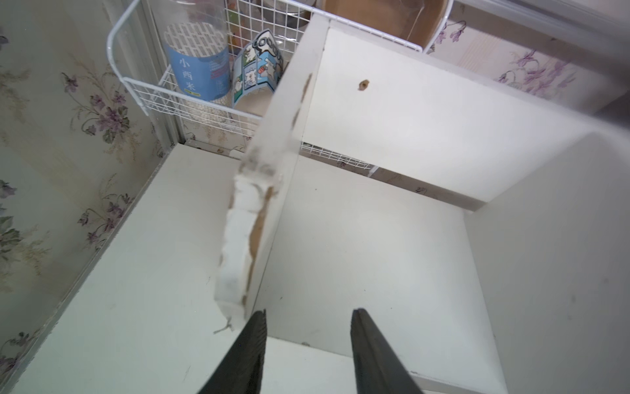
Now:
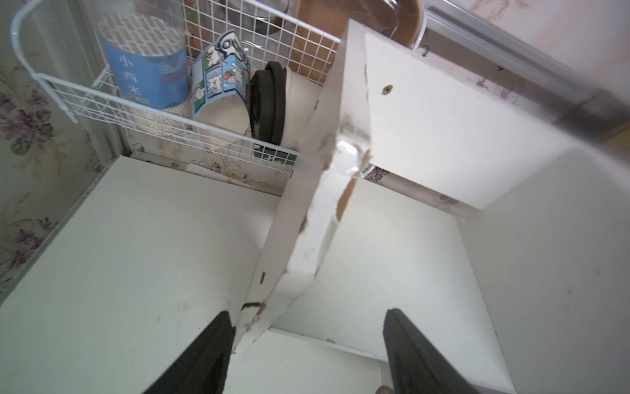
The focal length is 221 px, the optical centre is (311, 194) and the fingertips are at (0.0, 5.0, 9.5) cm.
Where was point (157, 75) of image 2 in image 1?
[207, 72]
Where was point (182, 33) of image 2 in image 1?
[226, 34]
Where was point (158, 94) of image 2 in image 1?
[207, 88]
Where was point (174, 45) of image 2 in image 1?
[219, 46]
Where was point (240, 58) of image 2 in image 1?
[273, 54]
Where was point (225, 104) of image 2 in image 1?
[258, 95]
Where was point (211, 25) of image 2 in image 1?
[249, 24]
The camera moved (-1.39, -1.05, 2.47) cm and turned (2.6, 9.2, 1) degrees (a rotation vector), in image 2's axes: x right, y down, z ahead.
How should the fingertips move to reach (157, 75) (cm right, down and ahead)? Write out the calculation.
Match in image 1: (207, 72)
Lens distortion: small
Without the rotation = (207, 72) rotated by (-2.6, -9.2, -1) degrees = (161, 76)
Parallax in x = 161 - 157 = 4 px, too small to triangulate
Estimated depth ≈ 18.1 cm
Right of the camera ≈ -12.7 cm
Down from the camera ≈ -9.2 cm
From the fingertips = (right, down, depth) - fingertips = (-12.7, -9.2, 18.1) - (0.0, 5.0, 9.5) = (-12.7, -14.2, 8.6) cm
If I closed now, would that point be between the fingertips? no
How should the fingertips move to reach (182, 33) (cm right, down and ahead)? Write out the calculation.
Match in image 1: (226, 34)
Lens distortion: small
Without the rotation = (226, 34) rotated by (-2.6, -9.2, -1) degrees = (183, 39)
Parallax in y = 39 - 33 = 6 px, too small to triangulate
Estimated depth ≈ 18.2 cm
Right of the camera ≈ -10.6 cm
Down from the camera ≈ -12.4 cm
From the fingertips = (right, down, depth) - fingertips = (-10.6, -12.4, 18.2) - (0.0, 5.0, 9.5) = (-10.6, -17.4, 8.7) cm
If I closed now, would that point be between the fingertips? no
